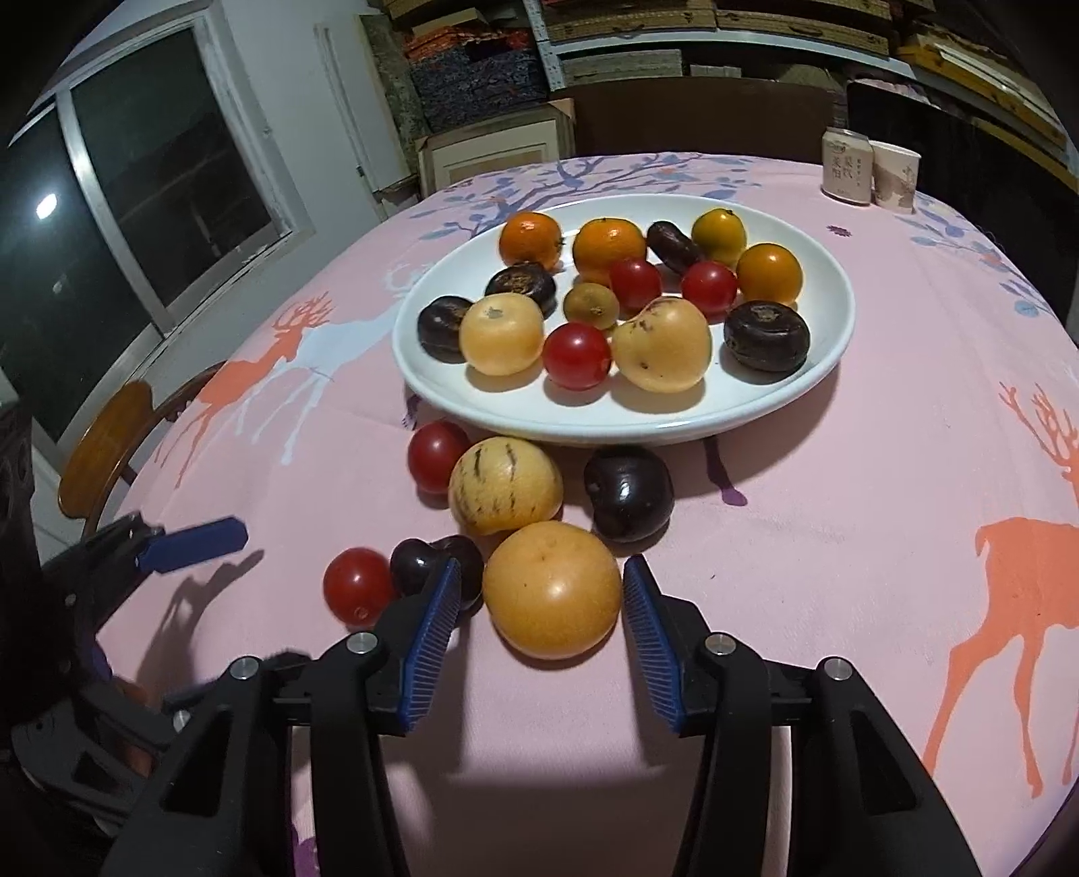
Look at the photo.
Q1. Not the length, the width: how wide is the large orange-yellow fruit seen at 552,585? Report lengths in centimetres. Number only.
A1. 4.0

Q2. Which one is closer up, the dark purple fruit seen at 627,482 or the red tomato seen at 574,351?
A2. dark purple fruit

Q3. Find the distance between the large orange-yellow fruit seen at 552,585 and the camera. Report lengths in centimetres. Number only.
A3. 11.0

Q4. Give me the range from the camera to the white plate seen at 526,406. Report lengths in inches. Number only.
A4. 7.4

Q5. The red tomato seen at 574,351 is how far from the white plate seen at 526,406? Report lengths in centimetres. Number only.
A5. 3.5

